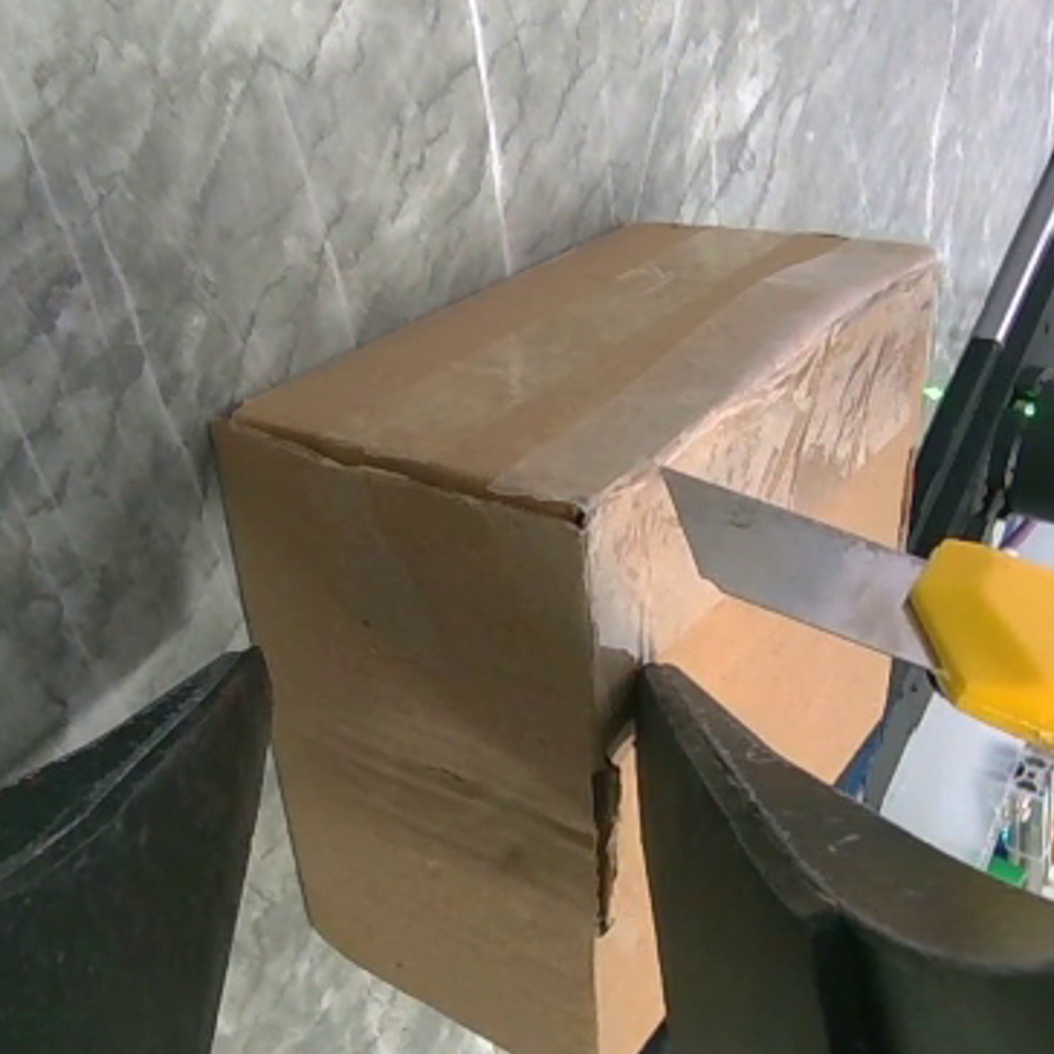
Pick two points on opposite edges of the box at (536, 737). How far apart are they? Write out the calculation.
True span ≈ 13.6 cm
Endpoints: (505, 1046), (587, 245)
Span in the image = sqrt((587 - 505)^2 + (1046 - 245)^2) = 805 px
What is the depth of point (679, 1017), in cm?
11.2
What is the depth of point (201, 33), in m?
0.14
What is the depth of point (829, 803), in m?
0.10
